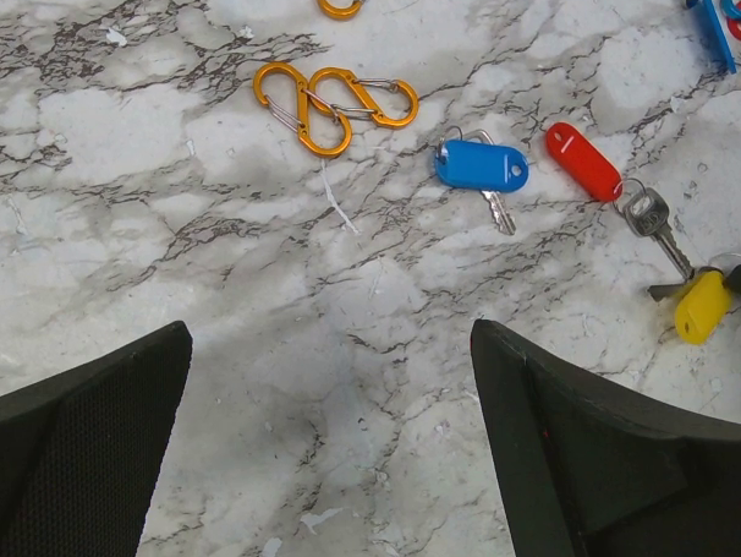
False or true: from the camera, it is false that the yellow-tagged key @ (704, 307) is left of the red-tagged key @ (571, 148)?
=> True.
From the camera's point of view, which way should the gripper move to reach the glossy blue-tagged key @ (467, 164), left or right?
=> Right.
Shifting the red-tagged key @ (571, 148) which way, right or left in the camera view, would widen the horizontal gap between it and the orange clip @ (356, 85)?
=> Right.
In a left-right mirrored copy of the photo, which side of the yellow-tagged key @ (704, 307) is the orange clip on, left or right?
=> Right.
